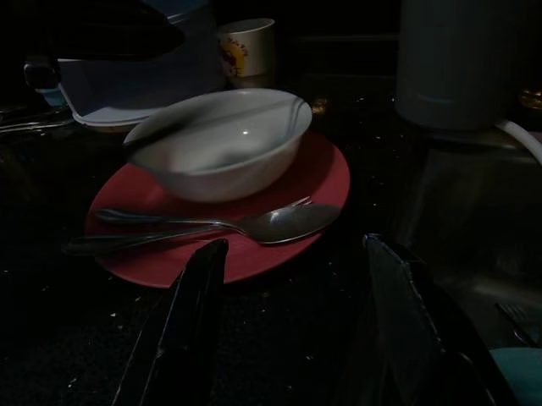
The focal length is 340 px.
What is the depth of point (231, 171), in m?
0.230
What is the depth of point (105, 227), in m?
0.261
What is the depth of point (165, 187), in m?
0.256
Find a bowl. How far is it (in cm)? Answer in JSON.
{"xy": [238, 139], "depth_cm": 33.4}
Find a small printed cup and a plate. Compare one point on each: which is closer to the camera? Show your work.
Small printed cup: pixel (247, 40), depth ≈ 43.7 cm
Plate: pixel (318, 175), depth ≈ 27.7 cm
Comparison: 27.7 < 43.7
Closer to the camera: plate
